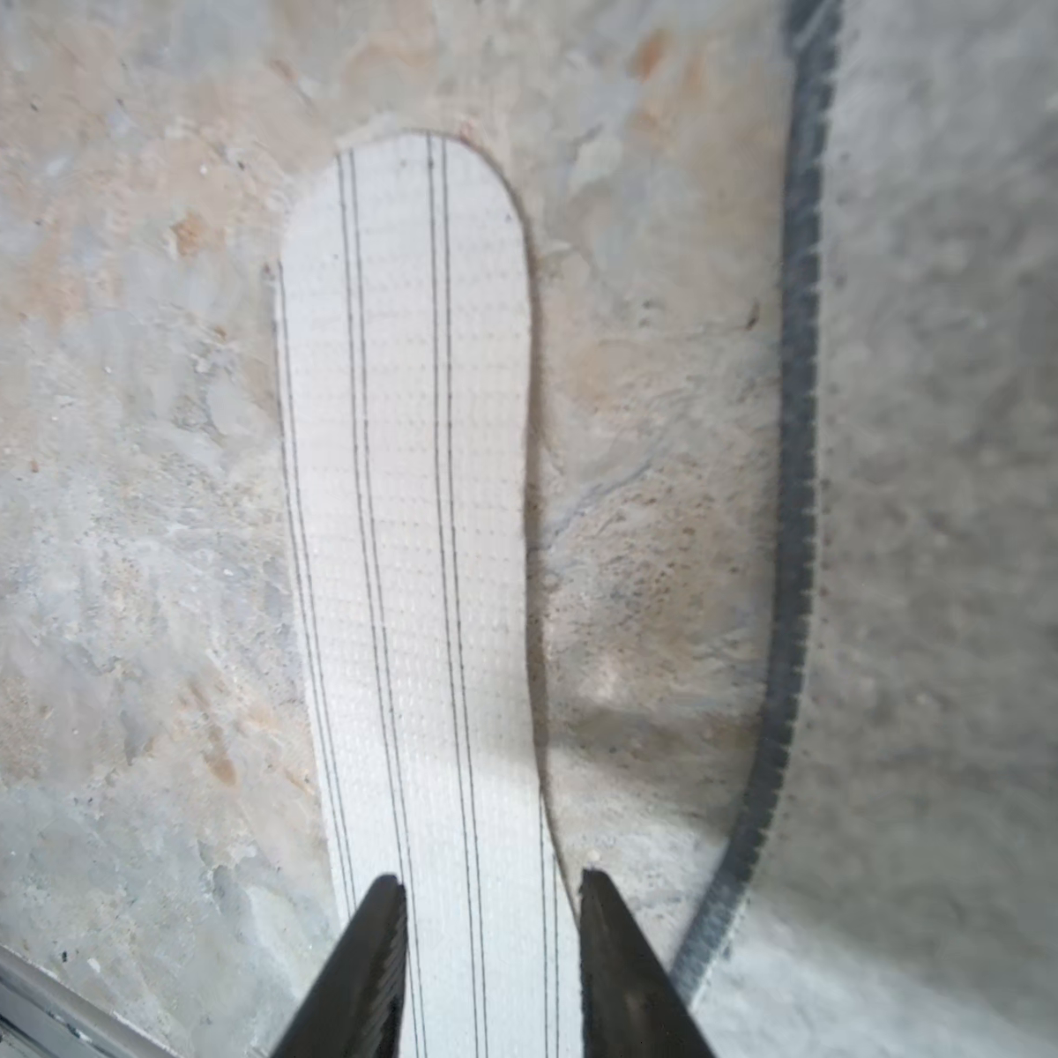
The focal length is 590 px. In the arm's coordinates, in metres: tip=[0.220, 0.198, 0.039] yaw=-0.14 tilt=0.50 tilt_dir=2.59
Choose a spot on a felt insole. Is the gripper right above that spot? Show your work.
Felt insole: pixel (1038, 550)
Spot straight below the gripper: (549, 793)
Error right in the picture ≈ 0.065 m
Error up in the picture ≈ 0.056 m
Picture right, in the arm's axes = (cos(yaw), sin(yaw)) = (cos(-0.14), sin(-0.14)) = (0.990, -0.140)
Picture up, in the arm's axes = (-sin(yaw), cos(yaw)) = (0.140, 0.990)
Move = error right * picture right + error up * picture up = 0.065 * (0.990, -0.140) + 0.056 * (0.140, 0.990) = (0.072, 0.046) m
Target = tip + move = (0.220, 0.198) + (0.072, 0.046) = (0.292, 0.244) m
Distance to move = sqrt(0.072^2 + 0.046^2) = 0.085 m
Lined up (within 0.02 m)? 0.085 >= 0.02, so no
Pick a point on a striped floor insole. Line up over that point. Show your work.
Striped floor insole: pixel (414, 550)
Spot straight below the gripper: (549, 793)
Error right in the picture ≈ -0.029 m
Error up in the picture ≈ 0.044 m
Picture right, in the arm's axes = (cos(yaw), sin(yaw)) = (cos(-0.14), sin(-0.14)) = (0.990, -0.140)
Picture up, in the arm's axes = (-sin(yaw), cos(yaw)) = (0.140, 0.990)
Move = error right * picture right + error up * picture up = -0.029 * (0.990, -0.140) + 0.044 * (0.140, 0.990) = (-0.023, 0.048) m
Target = tip + move = (0.220, 0.198) + (-0.023, 0.048) = (0.197, 0.246) m
Distance to move = sqrt((-0.023)^2 + 0.048^2) = 0.053 m
Lined up before the move (within 0.02 m)? 0.053 >= 0.02, so no
